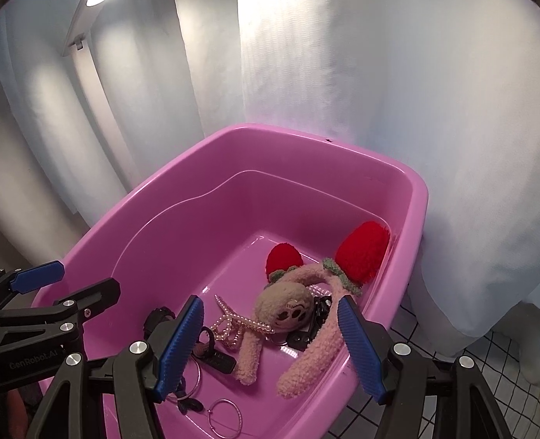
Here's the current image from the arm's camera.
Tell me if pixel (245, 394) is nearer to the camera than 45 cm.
Yes.
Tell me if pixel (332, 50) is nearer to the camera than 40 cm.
Yes.
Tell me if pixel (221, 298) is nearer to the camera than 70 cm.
Yes.
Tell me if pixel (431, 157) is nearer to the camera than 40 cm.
Yes.
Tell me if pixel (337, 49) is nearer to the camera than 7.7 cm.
No.
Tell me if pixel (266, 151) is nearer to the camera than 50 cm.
Yes.
